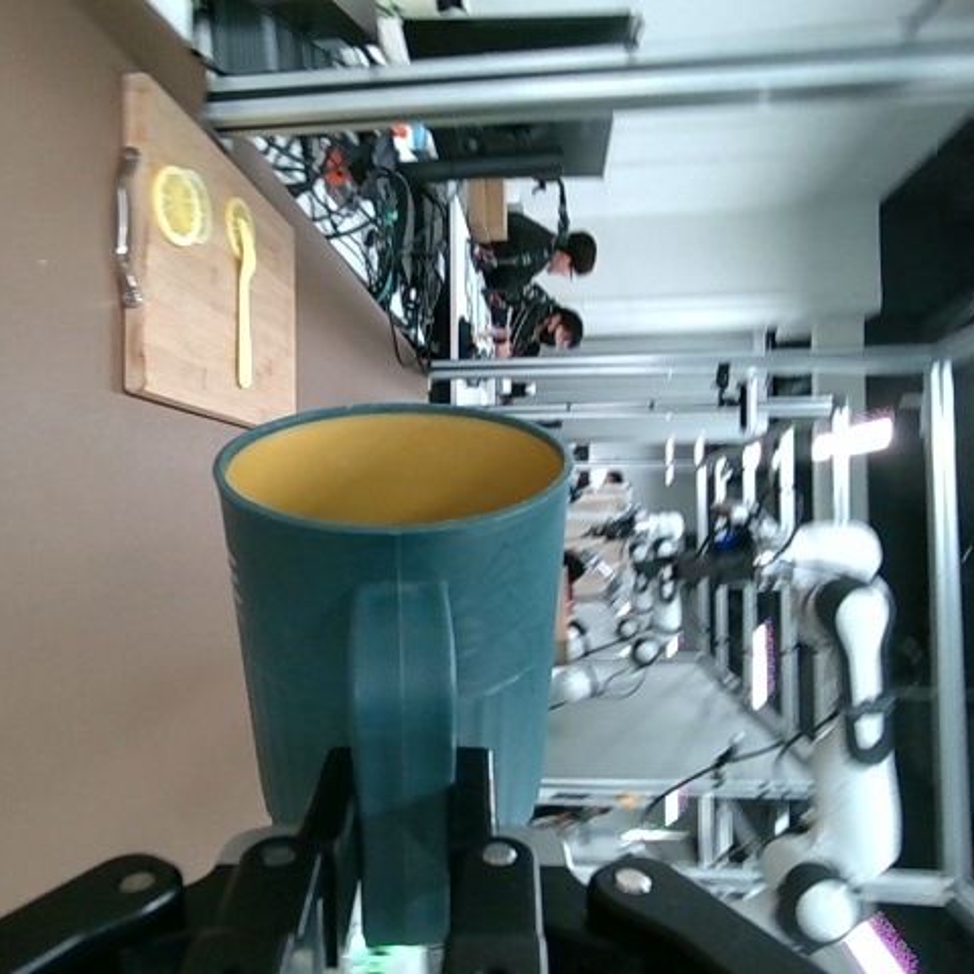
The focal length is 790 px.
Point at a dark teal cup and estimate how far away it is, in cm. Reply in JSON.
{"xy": [394, 532], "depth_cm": 14.0}
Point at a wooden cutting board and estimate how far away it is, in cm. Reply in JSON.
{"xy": [181, 329], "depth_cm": 62.6}
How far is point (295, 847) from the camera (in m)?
0.120
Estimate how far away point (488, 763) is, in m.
0.152
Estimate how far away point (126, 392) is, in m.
0.574
